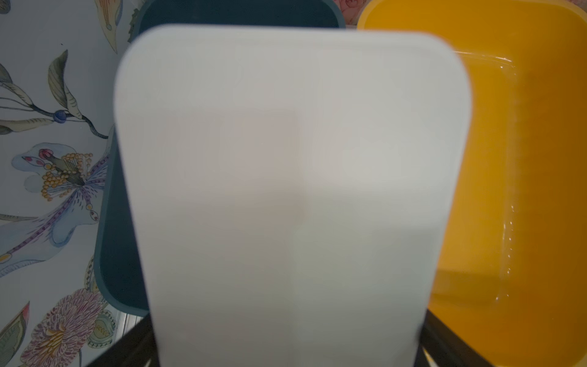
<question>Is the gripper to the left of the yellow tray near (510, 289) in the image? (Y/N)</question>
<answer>Y.</answer>
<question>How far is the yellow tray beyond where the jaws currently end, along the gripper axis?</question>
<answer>About 10.3 cm.</answer>
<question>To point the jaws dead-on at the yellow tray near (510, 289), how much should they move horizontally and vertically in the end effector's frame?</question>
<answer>Right by 26.7 cm / down by 13.7 cm.</answer>
